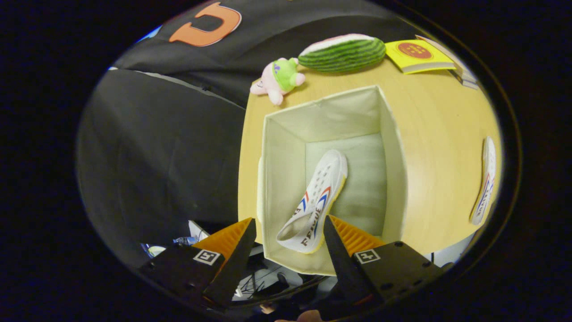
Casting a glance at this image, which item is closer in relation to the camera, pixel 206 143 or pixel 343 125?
pixel 343 125

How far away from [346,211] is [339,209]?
0.051ft

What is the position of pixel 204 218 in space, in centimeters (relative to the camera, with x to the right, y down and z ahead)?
(-60.3, 42.3, 85.1)

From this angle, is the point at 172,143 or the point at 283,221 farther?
the point at 172,143

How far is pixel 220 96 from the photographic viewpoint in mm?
744

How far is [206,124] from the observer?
28.58 inches

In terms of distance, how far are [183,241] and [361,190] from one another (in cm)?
97.0

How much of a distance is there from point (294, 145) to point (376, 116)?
0.593ft

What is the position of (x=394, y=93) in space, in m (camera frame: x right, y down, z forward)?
(0.271, -0.219, 0.258)

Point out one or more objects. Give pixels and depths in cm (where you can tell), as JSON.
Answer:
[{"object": "watermelon toy", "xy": [342, 52]}, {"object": "plush toy", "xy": [279, 78], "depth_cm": 36.8}, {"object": "wooden table", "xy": [440, 134]}, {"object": "yellow book", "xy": [418, 54]}, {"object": "storage box", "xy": [395, 147], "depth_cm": 14.6}]

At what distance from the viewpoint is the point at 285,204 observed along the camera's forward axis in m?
0.269

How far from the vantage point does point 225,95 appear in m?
0.769

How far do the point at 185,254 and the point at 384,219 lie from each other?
0.320 m

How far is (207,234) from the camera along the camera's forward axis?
0.649 metres

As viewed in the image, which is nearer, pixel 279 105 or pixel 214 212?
pixel 279 105

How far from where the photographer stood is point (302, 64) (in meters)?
0.356

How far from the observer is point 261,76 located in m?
0.618

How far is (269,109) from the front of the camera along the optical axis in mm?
499
